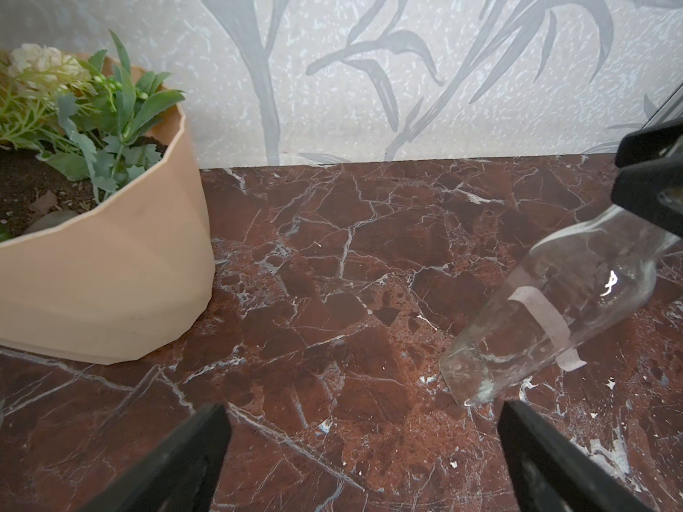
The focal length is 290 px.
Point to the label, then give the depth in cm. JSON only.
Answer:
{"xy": [540, 317], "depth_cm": 16.3}

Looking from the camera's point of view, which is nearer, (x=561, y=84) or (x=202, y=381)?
(x=202, y=381)

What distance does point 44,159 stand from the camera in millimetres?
196

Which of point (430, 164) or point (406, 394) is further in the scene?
point (430, 164)

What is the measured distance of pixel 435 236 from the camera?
1.365 ft

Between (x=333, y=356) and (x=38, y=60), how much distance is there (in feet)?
1.007

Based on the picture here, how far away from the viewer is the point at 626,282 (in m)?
0.130

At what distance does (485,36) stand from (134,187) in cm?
48.3

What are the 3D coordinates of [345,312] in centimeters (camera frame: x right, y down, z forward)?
(0.7, 6.2, 33.7)

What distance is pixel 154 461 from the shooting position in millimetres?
72

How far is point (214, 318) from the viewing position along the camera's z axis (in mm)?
321

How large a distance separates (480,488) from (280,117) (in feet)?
1.587

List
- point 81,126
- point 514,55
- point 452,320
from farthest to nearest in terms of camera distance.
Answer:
point 514,55 → point 452,320 → point 81,126

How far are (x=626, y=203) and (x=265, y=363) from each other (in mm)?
298

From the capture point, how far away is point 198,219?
243 millimetres

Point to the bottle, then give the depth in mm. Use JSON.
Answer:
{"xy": [575, 284], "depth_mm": 143}

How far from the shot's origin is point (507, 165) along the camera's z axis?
1.754ft

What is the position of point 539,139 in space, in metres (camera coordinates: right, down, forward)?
(0.413, -0.228, 0.565)

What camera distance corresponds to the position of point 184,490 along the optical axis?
8.3 centimetres
